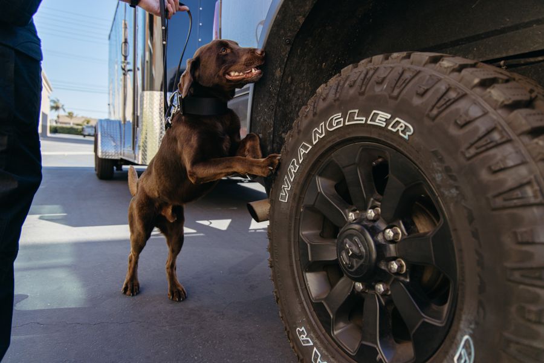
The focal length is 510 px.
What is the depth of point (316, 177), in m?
1.184
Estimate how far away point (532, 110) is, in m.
0.907
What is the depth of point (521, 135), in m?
0.883
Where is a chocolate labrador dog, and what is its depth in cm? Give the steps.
Position in the image: (194, 154)
Endpoints: (133, 294), (242, 49)
Size in pixels = sqrt((242 - 133)^2 + (294 - 49)^2) = 268 px
Actual size ≈ 88.0 cm
Depth = focal length * actual size / size in pixels = 510 * 88.0 / 268 = 167.5 cm
